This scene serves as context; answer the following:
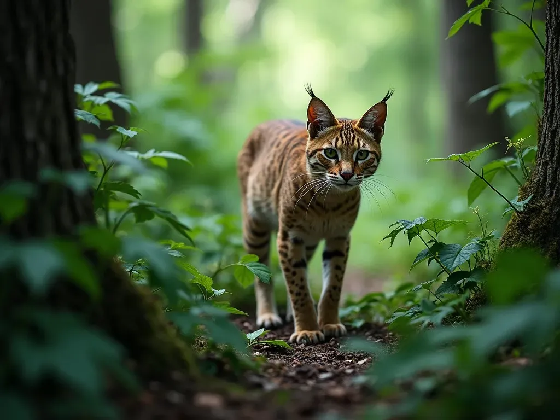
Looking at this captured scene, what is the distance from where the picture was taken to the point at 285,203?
192 inches

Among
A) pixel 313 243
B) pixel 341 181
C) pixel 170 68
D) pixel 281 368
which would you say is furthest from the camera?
pixel 170 68

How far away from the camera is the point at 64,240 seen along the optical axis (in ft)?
7.34

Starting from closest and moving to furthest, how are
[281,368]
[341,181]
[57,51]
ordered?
[57,51]
[281,368]
[341,181]

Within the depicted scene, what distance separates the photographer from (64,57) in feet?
8.65

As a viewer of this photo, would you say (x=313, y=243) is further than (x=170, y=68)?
No

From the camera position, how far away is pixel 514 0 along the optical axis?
14.8 metres

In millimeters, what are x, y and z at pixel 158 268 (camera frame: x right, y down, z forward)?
(-507, 243, 2195)

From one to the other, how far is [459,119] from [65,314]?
9221mm

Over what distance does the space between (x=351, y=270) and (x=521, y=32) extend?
5681 millimetres

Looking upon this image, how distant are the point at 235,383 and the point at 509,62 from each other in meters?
3.93

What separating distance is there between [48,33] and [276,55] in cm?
1341

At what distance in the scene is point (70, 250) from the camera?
2.01 m

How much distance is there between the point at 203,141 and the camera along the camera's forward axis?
10.1 meters

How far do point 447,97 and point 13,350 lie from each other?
10015 mm

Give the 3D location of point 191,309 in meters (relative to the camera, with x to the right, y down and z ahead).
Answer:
(-0.44, 0.50, 2.62)

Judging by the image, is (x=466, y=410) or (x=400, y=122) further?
(x=400, y=122)

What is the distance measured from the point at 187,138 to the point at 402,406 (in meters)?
8.34

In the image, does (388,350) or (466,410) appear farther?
(388,350)

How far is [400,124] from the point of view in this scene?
101 ft

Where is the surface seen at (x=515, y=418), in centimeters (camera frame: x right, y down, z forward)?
(88, 78, 196)

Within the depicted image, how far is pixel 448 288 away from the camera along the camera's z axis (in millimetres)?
3449

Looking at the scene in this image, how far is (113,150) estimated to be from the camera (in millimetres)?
2404
